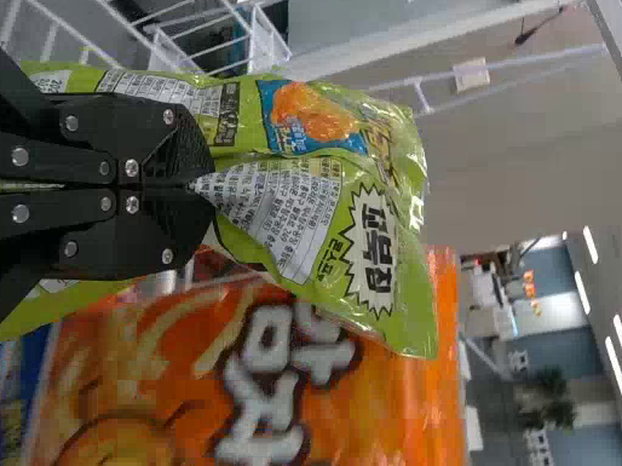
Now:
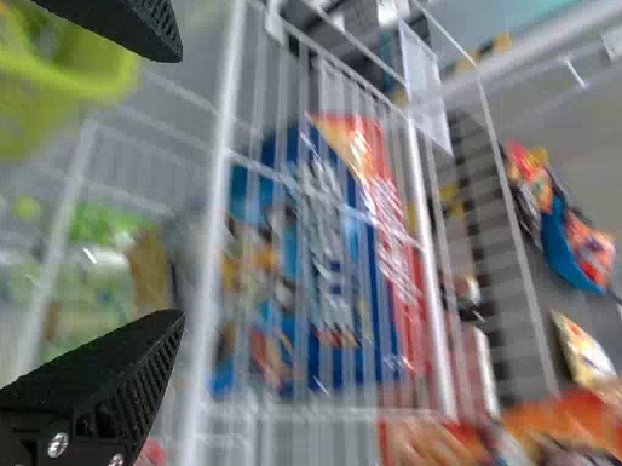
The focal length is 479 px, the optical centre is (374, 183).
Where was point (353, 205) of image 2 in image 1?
hidden
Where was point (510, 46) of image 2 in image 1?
[326, 54]
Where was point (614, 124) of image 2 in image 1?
[451, 154]
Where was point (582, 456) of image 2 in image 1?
out of view
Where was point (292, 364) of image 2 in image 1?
out of view
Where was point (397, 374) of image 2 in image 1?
out of view
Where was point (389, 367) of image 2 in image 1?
out of view
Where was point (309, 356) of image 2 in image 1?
out of view
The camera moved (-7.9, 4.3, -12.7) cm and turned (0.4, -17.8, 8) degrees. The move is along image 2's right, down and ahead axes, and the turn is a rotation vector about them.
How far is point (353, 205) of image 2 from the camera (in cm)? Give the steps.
Same point in image 1: hidden, so can't triangulate
Depth by eye ≈ 46.4 cm
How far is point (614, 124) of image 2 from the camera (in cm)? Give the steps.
Same point in image 1: (451, 154)
Lens distortion: small
With the camera's turn undone = (451, 154) rotated by (-0.4, 17.8, -8) degrees = (611, 132)
Disparity in y = 132 - 124 = 8 px, too small to triangulate
Depth by eye ≈ 154.7 cm
